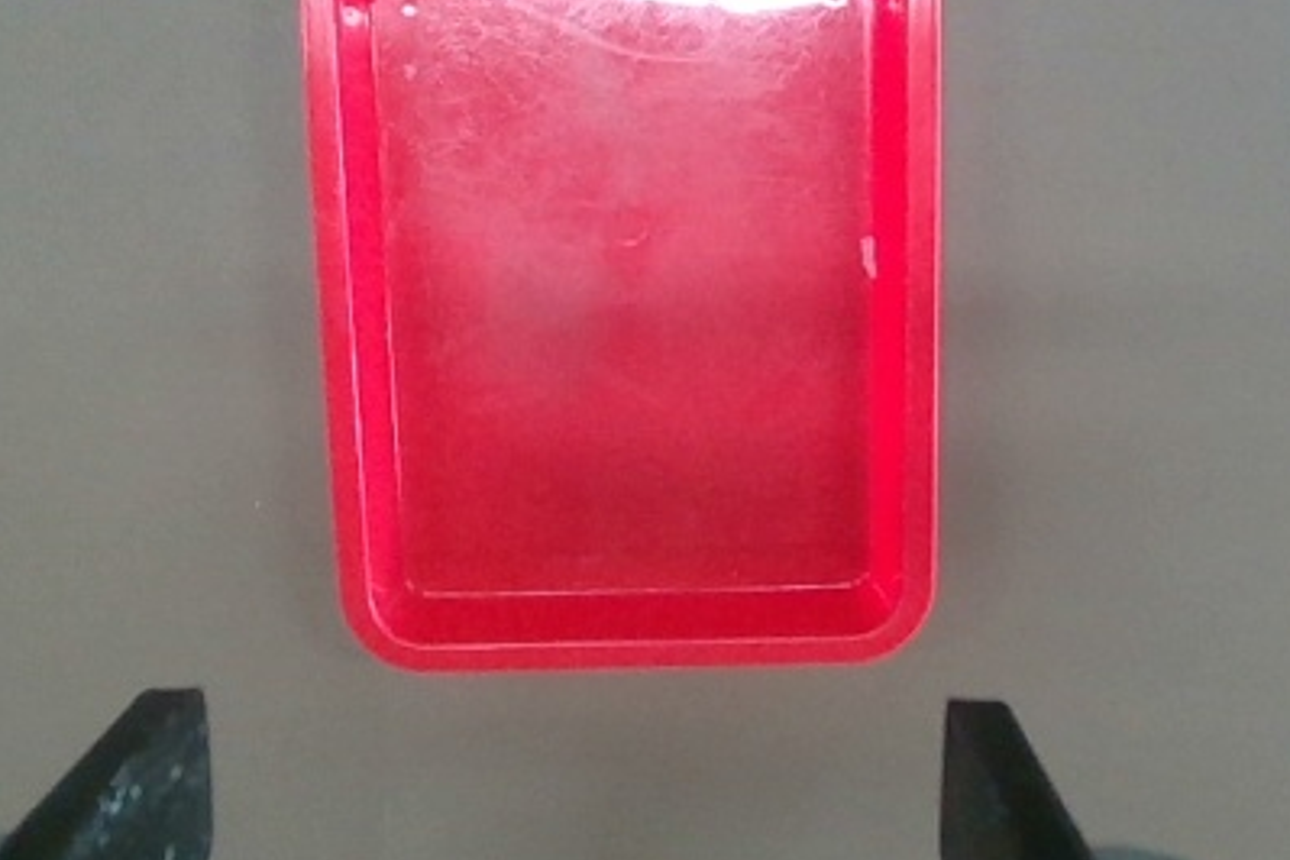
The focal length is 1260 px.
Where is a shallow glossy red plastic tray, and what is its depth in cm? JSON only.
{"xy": [625, 276], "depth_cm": 56.3}
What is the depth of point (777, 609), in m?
0.573
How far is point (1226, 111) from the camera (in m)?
0.553
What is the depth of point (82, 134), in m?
0.557
